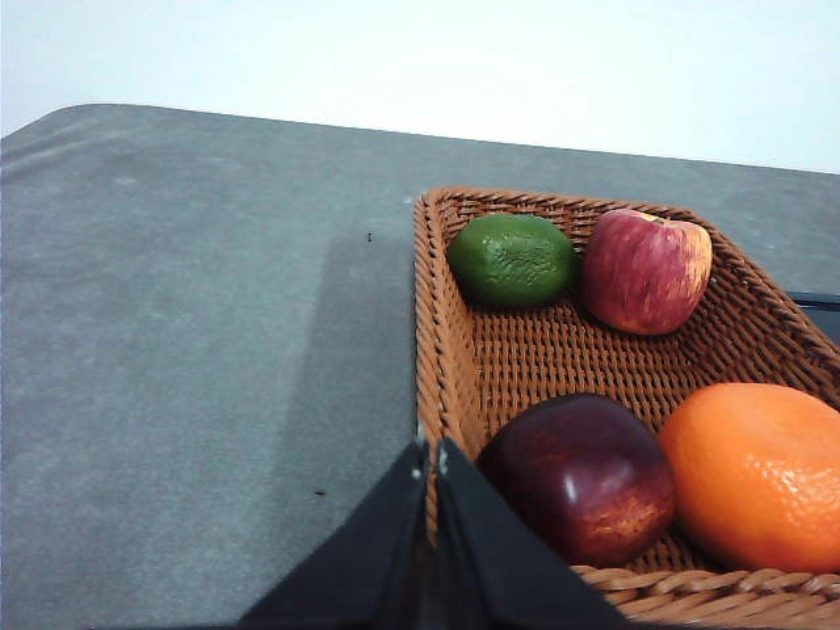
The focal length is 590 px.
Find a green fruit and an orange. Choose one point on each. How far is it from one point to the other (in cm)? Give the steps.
Green fruit: pixel (512, 261), depth ≈ 34.3 cm
Orange: pixel (751, 449), depth ≈ 21.0 cm
Difference across the image ≈ 10.2 cm
Depth difference = 34.3 − 21.0 = 13.3 cm
Distance = √(difference across the image² + depth difference²) = √(10.2² + 13.3²) = 16.8 cm
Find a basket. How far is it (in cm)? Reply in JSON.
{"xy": [488, 364], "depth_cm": 32.6}
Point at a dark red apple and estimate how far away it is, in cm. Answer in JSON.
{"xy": [584, 475], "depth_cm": 19.1}
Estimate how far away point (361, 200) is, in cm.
52.8
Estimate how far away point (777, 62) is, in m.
0.679
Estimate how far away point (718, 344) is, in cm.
33.7
